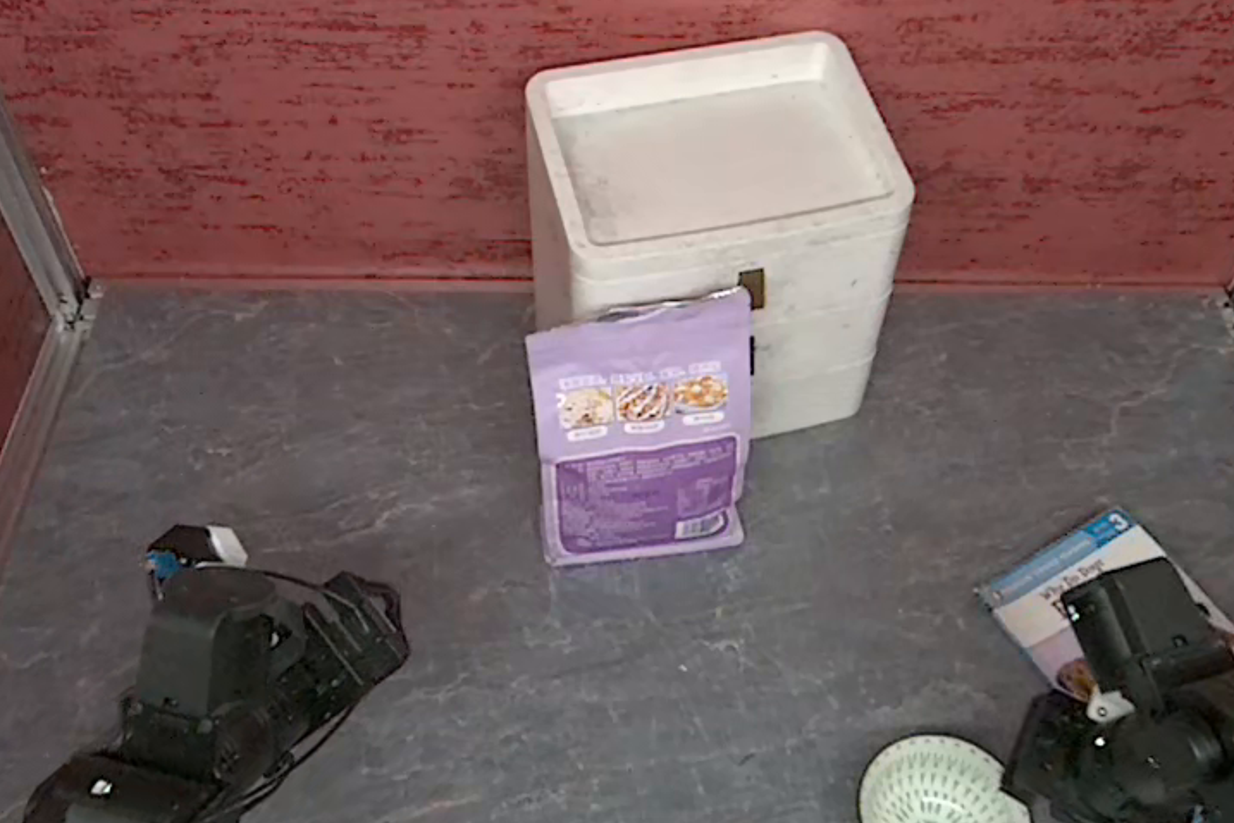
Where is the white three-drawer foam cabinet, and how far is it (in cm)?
(782, 174), 98.9 cm
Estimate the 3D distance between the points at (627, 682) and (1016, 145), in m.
0.601
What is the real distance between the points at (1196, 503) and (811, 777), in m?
0.440
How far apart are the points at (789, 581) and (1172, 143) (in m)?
0.538
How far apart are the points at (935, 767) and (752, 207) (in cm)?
43.3
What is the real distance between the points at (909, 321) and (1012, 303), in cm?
11.0
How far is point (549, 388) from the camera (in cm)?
93.1
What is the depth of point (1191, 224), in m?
1.210
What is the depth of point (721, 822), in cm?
89.8
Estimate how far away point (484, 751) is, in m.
0.930
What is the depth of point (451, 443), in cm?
111.9
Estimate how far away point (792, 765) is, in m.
0.929
